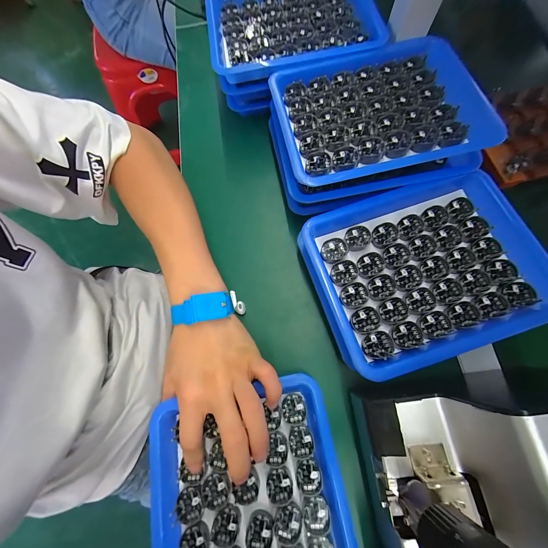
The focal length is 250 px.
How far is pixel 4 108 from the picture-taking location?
19.6 centimetres

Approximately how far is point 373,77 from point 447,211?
0.593 ft

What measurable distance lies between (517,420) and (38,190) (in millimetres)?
395

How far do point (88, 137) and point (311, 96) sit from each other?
9.71 inches

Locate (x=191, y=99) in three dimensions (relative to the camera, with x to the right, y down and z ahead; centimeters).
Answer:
(-13.4, -28.4, 40.9)

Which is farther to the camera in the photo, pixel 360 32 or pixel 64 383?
pixel 360 32

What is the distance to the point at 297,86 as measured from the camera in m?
0.307

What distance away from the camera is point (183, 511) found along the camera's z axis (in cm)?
23.7

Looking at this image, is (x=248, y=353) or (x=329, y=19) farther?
(x=329, y=19)

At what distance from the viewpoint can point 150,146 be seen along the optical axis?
29.6 cm

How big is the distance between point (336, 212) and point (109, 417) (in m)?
0.382

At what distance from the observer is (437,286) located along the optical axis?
0.254 meters

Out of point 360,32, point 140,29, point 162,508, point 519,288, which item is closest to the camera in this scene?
point 162,508

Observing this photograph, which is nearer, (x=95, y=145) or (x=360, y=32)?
(x=95, y=145)

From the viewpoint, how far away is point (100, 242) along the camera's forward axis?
42.5 cm

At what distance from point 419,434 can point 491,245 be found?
20.4cm

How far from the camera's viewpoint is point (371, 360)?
0.771 feet

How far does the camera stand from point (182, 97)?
0.412m

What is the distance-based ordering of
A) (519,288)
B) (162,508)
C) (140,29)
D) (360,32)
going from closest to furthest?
1. (162,508)
2. (519,288)
3. (360,32)
4. (140,29)

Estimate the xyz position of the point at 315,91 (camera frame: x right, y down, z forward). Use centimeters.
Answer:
(5.0, -22.0, 30.3)

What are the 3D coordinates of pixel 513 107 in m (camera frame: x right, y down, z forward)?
(0.347, -0.240, 0.362)

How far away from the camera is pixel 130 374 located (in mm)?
346

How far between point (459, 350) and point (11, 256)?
16.45 inches
